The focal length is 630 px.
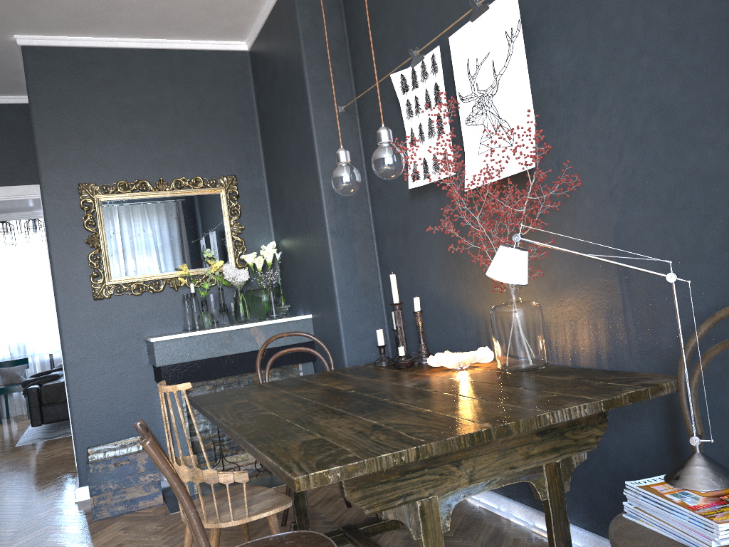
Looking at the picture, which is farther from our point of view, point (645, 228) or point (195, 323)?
point (195, 323)

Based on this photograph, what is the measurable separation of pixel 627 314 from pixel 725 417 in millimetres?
422

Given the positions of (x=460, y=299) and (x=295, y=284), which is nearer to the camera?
(x=460, y=299)

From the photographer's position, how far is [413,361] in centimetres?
269

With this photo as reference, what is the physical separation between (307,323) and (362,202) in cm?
88

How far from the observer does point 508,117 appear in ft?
7.64

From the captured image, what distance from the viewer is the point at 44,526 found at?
3579mm

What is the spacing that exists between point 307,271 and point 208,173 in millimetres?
1120

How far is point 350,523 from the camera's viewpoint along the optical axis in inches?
117

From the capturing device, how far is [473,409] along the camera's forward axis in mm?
1661

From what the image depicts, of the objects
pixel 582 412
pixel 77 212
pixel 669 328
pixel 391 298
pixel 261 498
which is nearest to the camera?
pixel 582 412

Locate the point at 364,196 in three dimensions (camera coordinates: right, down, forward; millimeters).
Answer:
(2, -518, 3745)

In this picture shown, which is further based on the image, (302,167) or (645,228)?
(302,167)

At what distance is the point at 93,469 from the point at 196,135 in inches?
91.0

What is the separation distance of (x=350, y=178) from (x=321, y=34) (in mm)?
1816

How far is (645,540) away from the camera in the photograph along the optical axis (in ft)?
4.52

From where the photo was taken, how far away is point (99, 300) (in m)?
4.16

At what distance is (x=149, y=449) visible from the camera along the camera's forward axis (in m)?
1.43

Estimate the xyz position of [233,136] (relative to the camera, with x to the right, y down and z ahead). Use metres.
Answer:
(-0.95, -1.07, 4.58)

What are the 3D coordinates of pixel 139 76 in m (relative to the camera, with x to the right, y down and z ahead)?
(-1.55, -1.43, 4.35)

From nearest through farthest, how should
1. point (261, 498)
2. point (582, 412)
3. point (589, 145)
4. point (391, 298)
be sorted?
point (582, 412)
point (589, 145)
point (261, 498)
point (391, 298)

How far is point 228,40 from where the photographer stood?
455cm

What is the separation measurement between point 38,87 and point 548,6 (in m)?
3.36
